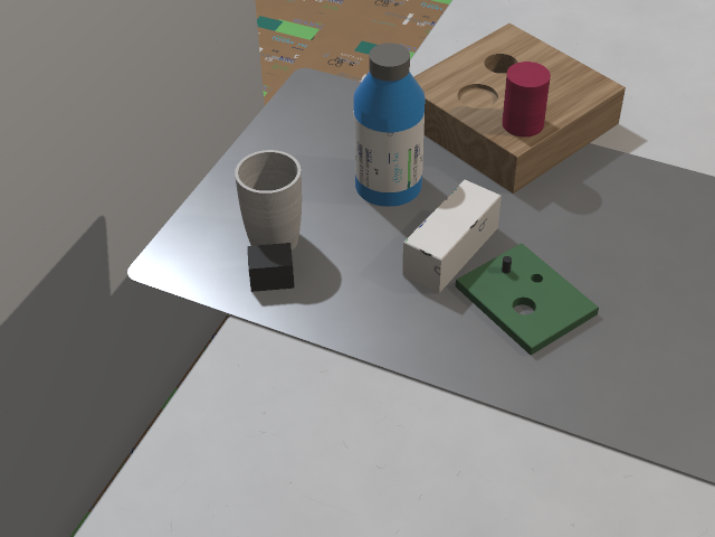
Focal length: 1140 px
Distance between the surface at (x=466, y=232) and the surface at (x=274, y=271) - 14.4 centimeters
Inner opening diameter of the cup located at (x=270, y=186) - 4.4 centimeters
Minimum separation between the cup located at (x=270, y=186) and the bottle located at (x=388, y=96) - 5.9 centimeters
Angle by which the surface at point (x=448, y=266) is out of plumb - 0 degrees
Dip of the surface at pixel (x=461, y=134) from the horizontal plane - 90 degrees
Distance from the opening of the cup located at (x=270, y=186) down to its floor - 6.6 centimeters
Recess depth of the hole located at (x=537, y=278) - 0.6 centimeters
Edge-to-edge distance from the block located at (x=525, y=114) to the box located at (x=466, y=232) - 4.2 centimeters
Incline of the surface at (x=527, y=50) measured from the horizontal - 0 degrees
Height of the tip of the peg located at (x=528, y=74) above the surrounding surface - 4.9 centimeters
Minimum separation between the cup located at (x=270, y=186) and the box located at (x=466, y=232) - 8.3 centimeters
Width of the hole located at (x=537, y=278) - 0.9 centimeters
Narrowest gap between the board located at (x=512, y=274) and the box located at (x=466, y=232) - 0.6 centimeters
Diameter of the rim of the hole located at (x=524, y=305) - 1.7 centimeters
